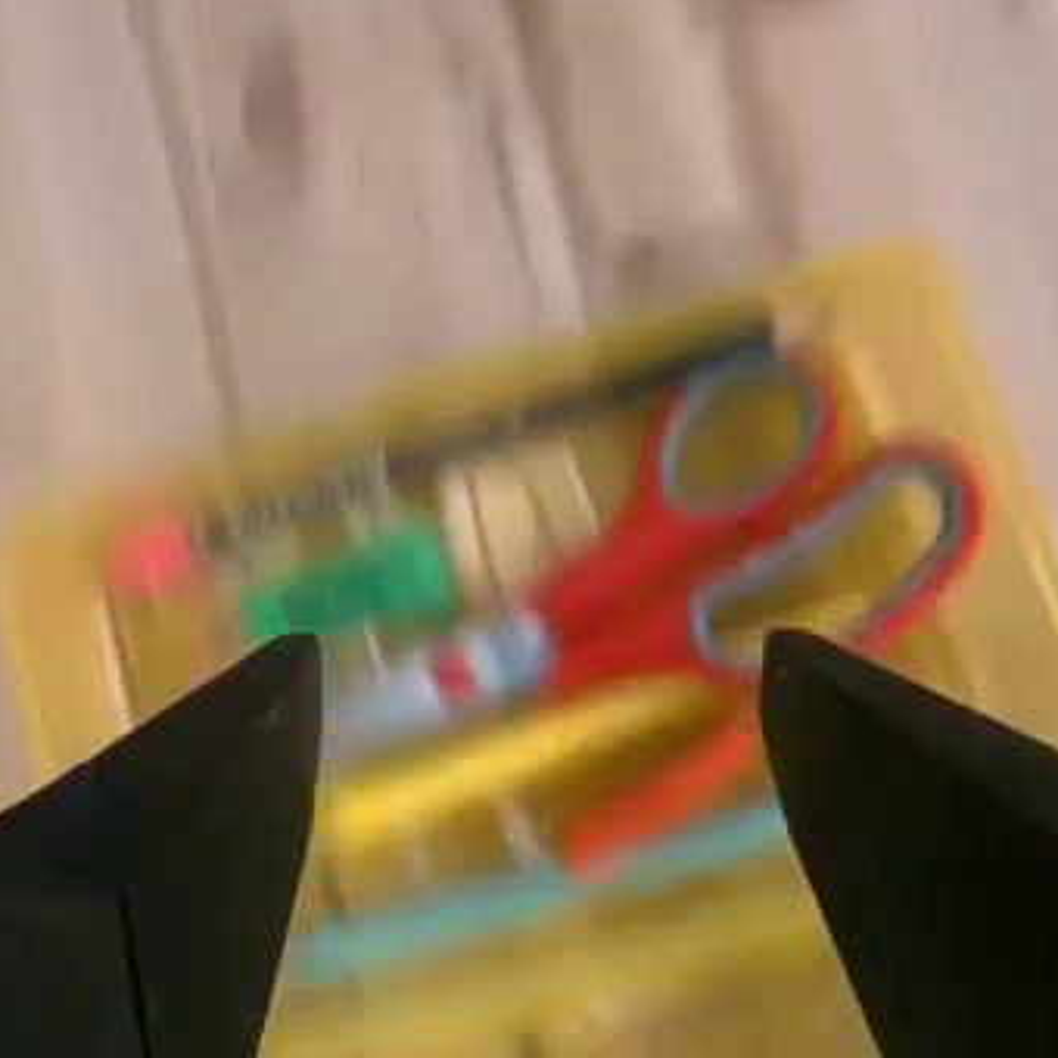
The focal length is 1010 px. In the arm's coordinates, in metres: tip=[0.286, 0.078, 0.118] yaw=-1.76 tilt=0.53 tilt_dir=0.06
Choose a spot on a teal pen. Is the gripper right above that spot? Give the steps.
Teal pen: pixel (511, 900)
Where the gripper would land: (583, 661)
Gap right in the picture ≈ -0.017 m
Gap up in the picture ≈ -0.054 m
Picture right, in the arm's axes = (cos(yaw), sin(yaw)) = (cos(-1.76), sin(-1.76)) = (-0.188, -0.982)
Picture up, in the arm's axes = (-sin(yaw), cos(yaw)) = (0.982, -0.188)
Move = gap right × picture right + gap up × picture up = -0.017 × (-0.188, -0.982) + (-0.054) × (0.982, -0.188) = (-0.050, 0.027) m
Goal = tip + move = (0.286, 0.078) + (-0.050, 0.027) = (0.236, 0.105) m
Distance to move = √((-0.050)² + 0.027²) = 0.057 m
Lined up (within 0.02 m)? 0.057 ≥ 0.02, so no
